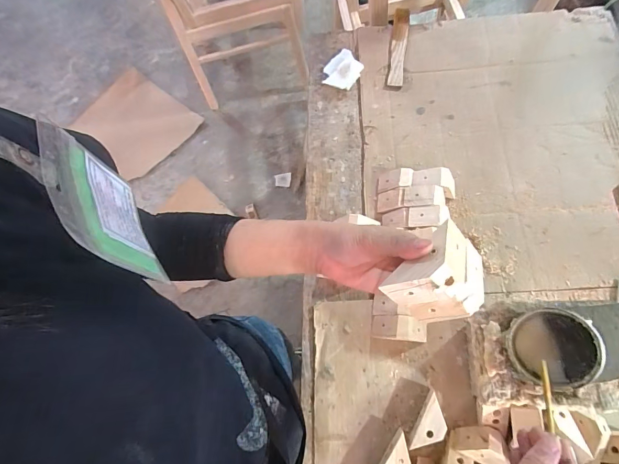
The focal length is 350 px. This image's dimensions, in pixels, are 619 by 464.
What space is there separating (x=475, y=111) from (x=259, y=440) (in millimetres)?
656

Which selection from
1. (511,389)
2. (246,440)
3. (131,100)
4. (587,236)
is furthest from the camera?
(131,100)

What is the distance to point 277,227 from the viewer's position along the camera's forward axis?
37.6 centimetres

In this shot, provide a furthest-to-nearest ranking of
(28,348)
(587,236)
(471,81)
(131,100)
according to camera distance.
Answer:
(131,100), (471,81), (587,236), (28,348)

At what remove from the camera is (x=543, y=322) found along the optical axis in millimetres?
364

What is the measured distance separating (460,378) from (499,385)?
0.140 metres

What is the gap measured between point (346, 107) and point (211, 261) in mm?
469

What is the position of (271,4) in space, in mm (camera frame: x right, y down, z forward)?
(-142, -903, 1433)

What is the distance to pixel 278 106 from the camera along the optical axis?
1.804 m

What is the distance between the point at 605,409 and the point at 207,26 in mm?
1662

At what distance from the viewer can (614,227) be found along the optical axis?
0.544 meters

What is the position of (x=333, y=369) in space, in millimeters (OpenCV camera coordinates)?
(40, 214, 538)

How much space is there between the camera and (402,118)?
2.255ft

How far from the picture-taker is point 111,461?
0.191 meters

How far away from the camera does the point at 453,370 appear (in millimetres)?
514

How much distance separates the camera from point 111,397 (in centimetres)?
19.9

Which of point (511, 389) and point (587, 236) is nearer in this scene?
point (511, 389)

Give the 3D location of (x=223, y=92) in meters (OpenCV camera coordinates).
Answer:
(-0.434, -0.728, 1.905)

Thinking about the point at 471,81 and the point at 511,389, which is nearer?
the point at 511,389

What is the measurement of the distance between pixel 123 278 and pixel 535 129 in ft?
2.371

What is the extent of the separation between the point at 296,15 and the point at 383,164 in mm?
1162

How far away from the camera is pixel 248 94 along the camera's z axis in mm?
1965

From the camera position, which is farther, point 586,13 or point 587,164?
point 586,13
